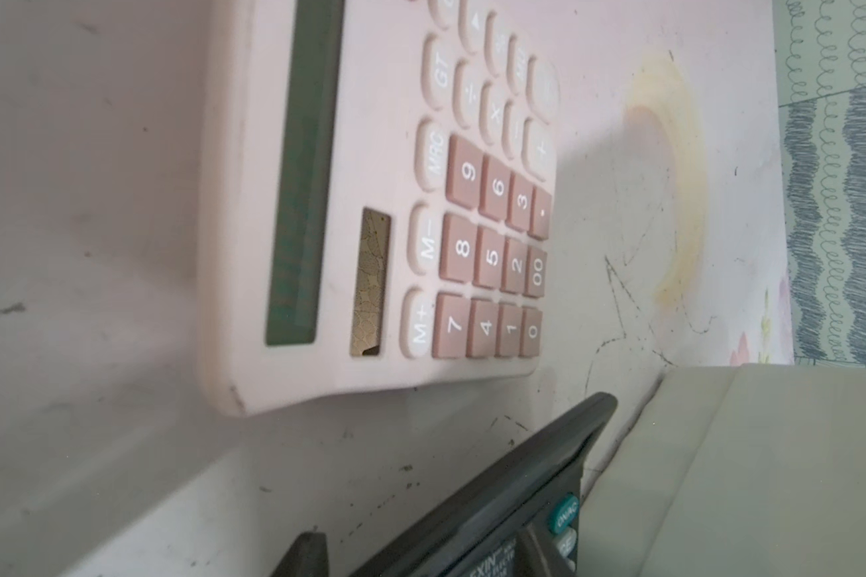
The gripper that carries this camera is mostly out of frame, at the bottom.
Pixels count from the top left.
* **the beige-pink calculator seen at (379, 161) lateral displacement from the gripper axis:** 1 centimeter left
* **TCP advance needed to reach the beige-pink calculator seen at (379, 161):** 5 centimeters
